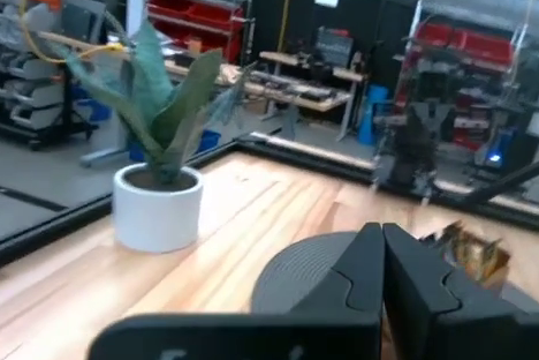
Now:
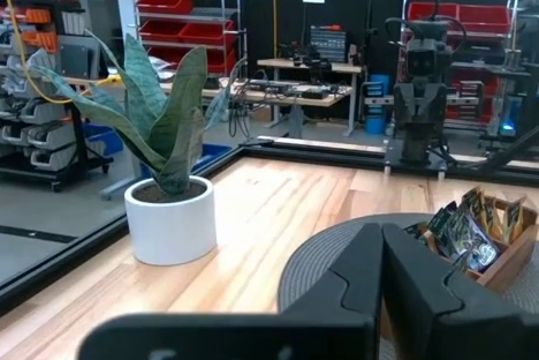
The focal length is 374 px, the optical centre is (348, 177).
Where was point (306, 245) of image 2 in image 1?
[286, 251]
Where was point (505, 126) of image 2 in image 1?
[492, 157]
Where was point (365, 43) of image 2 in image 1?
[370, 53]
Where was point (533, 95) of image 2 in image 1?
[523, 131]
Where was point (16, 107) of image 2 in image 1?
[6, 58]
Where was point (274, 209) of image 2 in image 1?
[259, 210]
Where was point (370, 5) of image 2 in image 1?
[380, 17]
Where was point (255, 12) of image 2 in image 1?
[265, 3]
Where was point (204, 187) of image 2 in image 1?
[195, 180]
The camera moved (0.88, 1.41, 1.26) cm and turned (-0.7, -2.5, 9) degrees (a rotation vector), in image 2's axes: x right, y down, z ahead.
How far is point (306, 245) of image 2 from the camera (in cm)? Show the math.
Match in image 1: (286, 251)
Lens distortion: small
Corrected for the turn = (286, 251) rotated by (0.7, 2.5, -9) degrees = (315, 253)
Shift in x = 315 - 306 = 9 px, too small to triangulate
Depth ≈ 47.0 cm
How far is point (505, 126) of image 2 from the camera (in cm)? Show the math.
Match in image 1: (492, 157)
Lens distortion: small
Corrected for the turn = (492, 157) rotated by (0.7, 2.5, -9) degrees = (506, 128)
Shift in y = 128 - 126 = 2 px, too small to triangulate
Depth ≈ 402.2 cm
